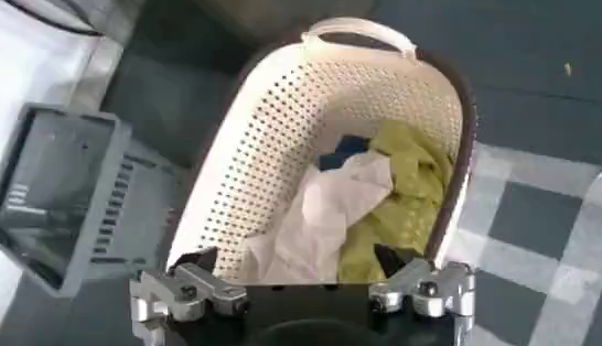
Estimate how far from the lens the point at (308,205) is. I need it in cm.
~45.4 cm
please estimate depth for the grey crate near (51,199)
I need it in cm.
~82.4 cm
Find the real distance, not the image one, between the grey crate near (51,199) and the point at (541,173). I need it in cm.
~95.5 cm
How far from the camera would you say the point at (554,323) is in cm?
~40.5 cm
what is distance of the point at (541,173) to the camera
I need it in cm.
~44.0 cm
